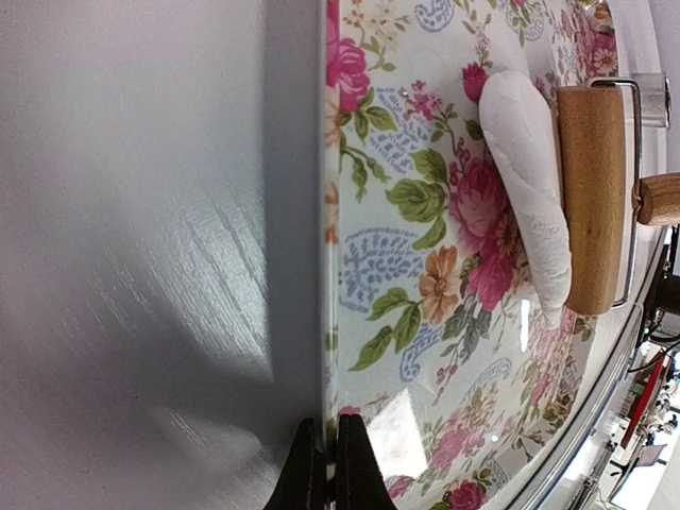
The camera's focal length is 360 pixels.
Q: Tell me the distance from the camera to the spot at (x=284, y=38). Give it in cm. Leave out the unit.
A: 7.2
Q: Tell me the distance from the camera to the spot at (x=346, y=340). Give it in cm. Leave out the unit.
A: 9.4
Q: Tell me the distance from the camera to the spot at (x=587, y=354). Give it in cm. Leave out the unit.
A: 19.9
